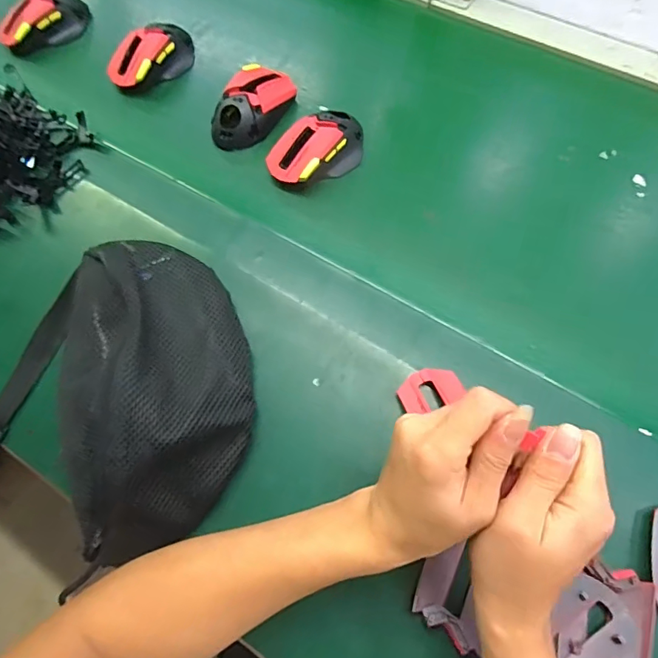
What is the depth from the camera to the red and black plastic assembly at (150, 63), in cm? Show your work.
Opposite edges: (107, 76), (191, 38)
True size parallel to the image plane: about 11.3 cm
Size in pixels = sqrt((191 - 107)^2 + (76 - 38)^2) = 92 px
Focal length: about 460 px
Depth = focal length * true size / size in pixels = 460 * 11.3 / 92 = 56.5 cm
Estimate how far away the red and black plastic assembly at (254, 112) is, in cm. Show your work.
Opposite edges: (280, 71), (219, 149)
True size parallel to the image plane: about 11.4 cm
Size in pixels = sqrt((280 - 219)^2 + (149 - 71)^2) = 99 px
Depth = focal length * true size / size in pixels = 460 * 11.4 / 99 = 53.0 cm
